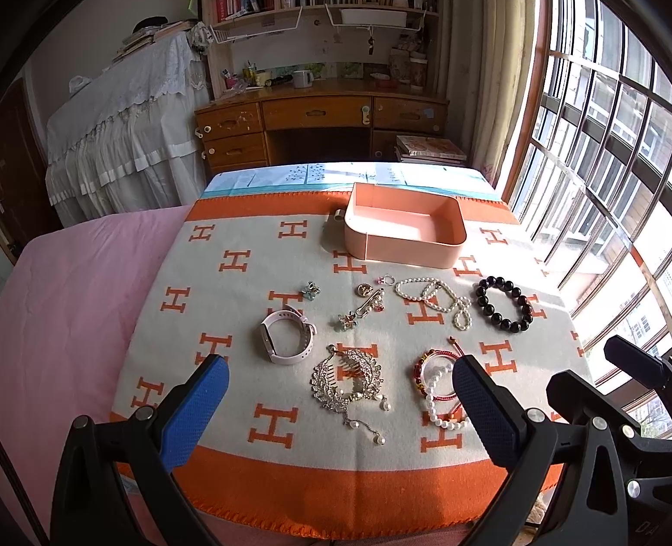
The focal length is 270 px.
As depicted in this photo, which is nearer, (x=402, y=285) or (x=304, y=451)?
(x=304, y=451)

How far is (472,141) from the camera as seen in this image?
86.6cm

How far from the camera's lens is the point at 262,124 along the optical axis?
1.062 m

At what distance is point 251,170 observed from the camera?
586 millimetres

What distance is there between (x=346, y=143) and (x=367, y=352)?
4.490 feet

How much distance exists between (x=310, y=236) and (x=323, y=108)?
886mm

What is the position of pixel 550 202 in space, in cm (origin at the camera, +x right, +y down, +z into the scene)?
(73.2, -25.0, 67.3)

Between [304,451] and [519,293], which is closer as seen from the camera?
[304,451]

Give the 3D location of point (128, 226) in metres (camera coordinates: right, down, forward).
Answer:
(-0.703, -0.163, 0.691)

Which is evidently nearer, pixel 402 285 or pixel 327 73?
pixel 402 285

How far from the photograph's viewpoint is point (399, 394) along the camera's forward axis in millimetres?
251

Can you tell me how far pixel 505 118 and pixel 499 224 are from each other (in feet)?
1.445

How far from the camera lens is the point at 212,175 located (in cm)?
125.9

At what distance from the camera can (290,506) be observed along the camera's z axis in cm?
17.5

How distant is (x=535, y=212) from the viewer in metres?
0.816

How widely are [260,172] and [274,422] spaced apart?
0.526m

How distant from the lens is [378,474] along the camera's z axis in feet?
0.644
